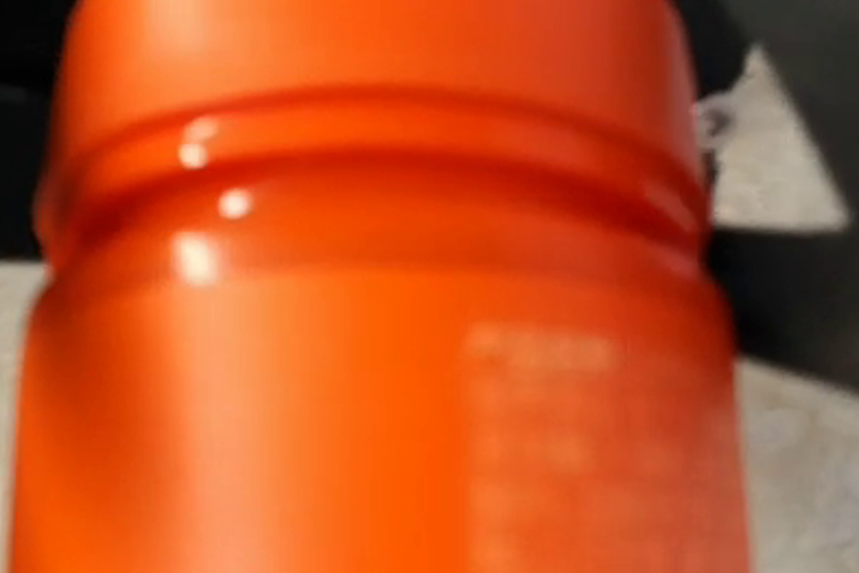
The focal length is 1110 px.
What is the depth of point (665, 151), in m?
0.070
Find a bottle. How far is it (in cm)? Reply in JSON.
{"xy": [377, 396], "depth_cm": 5.4}
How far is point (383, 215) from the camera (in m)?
0.059
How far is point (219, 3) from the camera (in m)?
0.067
